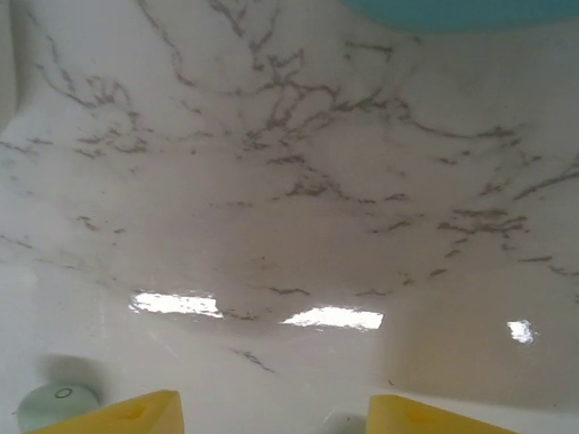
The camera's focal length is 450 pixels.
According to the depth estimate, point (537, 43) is 0.07m from the camera.
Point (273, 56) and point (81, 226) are 0.06m apart.
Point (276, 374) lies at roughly 0.10m from the camera.
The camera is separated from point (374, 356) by 0.10m.
